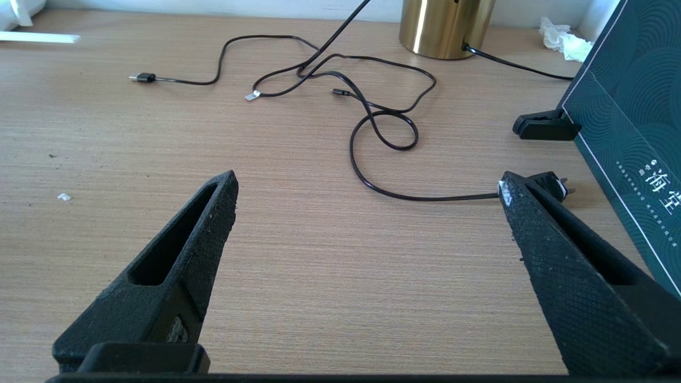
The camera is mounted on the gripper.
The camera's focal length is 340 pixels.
From the lens, the dark green box at <633, 133> is about 11 inches away.
Between the spot at pixel <656, 219> and the spot at pixel <582, 301>, the more distant from the lens is the spot at pixel <656, 219>.
The camera depth at the spot at pixel <392, 115> is 15 inches.
The spot at pixel <22, 229> appears at a camera distance of 11 inches.
Looking through the camera, the spot at pixel <365, 338> is about 9 inches away.
Looking through the camera, the spot at pixel <545, 25> is about 19 inches away.
